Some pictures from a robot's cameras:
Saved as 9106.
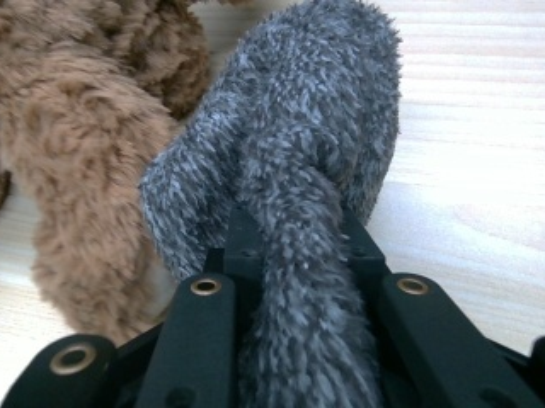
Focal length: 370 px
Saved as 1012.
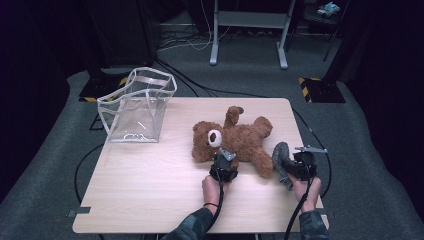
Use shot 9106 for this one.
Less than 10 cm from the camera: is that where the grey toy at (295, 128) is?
Yes
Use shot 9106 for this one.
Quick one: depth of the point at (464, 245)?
Approx. 15.6 cm
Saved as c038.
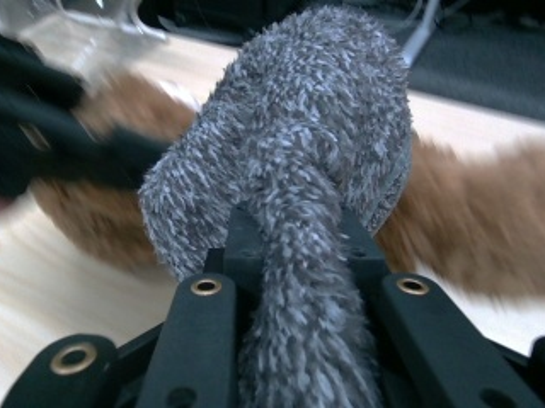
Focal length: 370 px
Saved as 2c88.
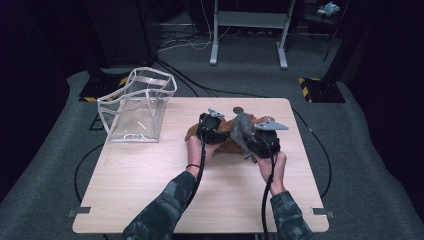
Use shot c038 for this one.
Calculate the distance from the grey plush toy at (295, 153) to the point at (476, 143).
Approx. 35.9 cm
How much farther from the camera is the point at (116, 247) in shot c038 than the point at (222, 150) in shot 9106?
14.9 cm
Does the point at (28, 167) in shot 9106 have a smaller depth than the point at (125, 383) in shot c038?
No
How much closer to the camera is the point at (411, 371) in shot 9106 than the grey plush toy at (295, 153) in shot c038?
3.1 cm
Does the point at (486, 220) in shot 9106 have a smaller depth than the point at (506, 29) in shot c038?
Yes
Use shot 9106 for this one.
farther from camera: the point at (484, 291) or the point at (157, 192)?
The point at (484, 291)
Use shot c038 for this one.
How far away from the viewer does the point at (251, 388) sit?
Approx. 6.3 cm
